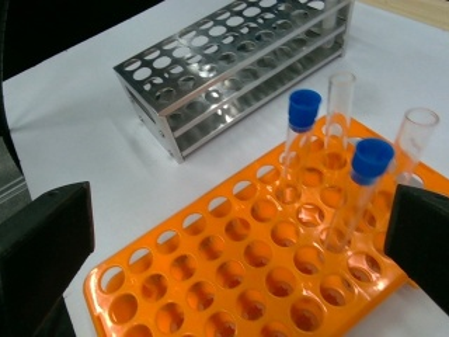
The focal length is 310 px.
Query: vertically in the picture, does the blue cap seen at (305, 98) go down or up to reach the orange rack seen at (229, 273)?
Result: down
Query: The orange rack seen at (229, 273) stays put; if you carried the blue cap seen at (305, 98) there, would you move it right or left across the image?
Result: left
Query: Considering the gripper fingers open to 0.03 m, is the blue cap seen at (305, 98) too wide to fit between them? Answer yes or no.
Result: no
